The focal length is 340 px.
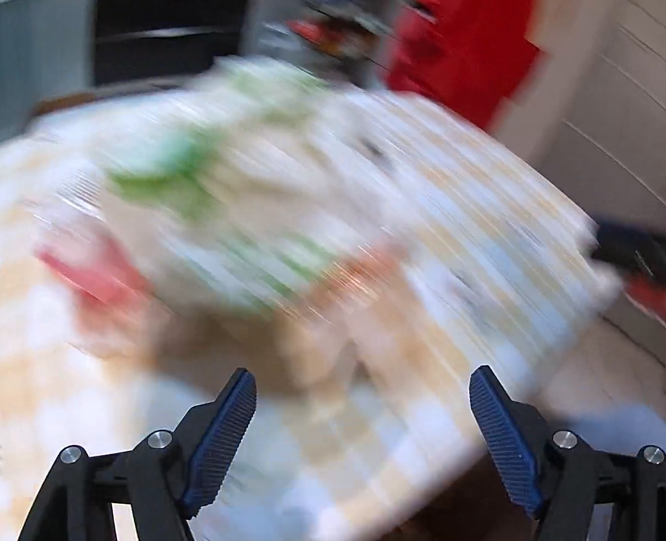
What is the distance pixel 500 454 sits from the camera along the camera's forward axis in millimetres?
77

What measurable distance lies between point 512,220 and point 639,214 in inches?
35.47

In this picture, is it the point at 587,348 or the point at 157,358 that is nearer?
the point at 157,358

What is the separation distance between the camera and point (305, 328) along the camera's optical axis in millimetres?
238

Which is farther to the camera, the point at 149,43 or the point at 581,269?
the point at 149,43

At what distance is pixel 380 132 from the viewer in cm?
50.4

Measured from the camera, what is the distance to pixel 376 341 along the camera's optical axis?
0.243 m

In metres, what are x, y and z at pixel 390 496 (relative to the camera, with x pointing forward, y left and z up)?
(0.168, -0.032, -0.133)

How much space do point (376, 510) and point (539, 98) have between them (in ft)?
3.686

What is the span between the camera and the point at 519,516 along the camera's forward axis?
0.892 ft

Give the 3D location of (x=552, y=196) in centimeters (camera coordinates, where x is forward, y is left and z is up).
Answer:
(54.4, -41.3, 14.5)

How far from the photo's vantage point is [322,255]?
0.623 ft

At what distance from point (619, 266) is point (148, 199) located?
0.257 m

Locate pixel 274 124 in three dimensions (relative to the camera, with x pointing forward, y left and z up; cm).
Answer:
(19.7, 3.8, 9.0)

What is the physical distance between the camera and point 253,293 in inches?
6.99

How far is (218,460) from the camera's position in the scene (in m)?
0.078

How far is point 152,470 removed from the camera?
0.061 m

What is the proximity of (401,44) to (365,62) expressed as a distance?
563 mm

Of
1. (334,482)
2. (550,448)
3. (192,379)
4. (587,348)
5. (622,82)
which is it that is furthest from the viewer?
(587,348)

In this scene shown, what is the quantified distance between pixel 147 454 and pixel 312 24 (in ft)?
5.343

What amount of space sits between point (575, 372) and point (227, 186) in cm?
121.2

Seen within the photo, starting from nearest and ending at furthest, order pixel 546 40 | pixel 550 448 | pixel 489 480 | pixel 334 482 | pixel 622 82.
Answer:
pixel 550 448, pixel 334 482, pixel 489 480, pixel 546 40, pixel 622 82
